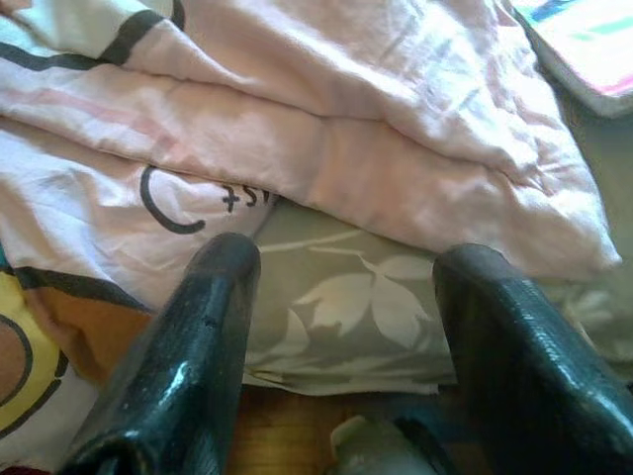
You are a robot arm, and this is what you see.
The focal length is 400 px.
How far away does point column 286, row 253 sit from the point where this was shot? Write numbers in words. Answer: nine inches
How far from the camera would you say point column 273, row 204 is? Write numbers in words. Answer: nine inches
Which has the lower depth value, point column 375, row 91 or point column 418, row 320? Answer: point column 375, row 91
